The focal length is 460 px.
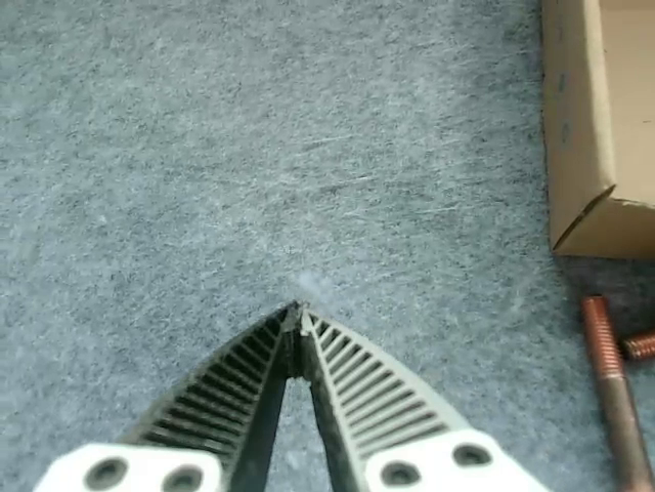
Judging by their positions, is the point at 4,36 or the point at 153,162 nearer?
the point at 153,162

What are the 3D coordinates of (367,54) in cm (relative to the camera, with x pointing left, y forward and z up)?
(-2.1, 23.9, 9.9)

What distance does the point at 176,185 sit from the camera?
0.226 meters

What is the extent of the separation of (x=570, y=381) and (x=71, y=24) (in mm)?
333

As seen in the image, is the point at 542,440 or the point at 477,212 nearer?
the point at 542,440

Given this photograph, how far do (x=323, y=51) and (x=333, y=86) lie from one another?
25mm

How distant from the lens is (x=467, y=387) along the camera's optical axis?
0.168 meters

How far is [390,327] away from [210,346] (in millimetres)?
74

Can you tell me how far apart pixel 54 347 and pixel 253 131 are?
5.25 inches

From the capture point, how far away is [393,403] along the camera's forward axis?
9.1cm

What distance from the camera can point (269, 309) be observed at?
0.631ft

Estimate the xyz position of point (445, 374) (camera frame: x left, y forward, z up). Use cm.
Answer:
(-4.4, 17.1, -4.8)

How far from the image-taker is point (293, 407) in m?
0.175

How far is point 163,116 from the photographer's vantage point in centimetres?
24.5

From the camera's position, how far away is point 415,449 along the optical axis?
7.7 cm

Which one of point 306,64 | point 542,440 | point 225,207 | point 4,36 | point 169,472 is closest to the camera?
point 169,472

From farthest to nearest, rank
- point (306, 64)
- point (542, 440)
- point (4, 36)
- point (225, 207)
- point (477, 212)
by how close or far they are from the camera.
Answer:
1. point (4, 36)
2. point (306, 64)
3. point (225, 207)
4. point (477, 212)
5. point (542, 440)

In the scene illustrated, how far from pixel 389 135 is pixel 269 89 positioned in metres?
0.070

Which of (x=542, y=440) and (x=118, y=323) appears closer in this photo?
(x=542, y=440)

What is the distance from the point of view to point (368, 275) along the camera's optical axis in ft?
0.627

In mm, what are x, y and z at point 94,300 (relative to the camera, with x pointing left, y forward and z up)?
(104, 207, -24)

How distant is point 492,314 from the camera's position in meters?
0.177

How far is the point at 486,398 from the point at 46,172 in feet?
0.777
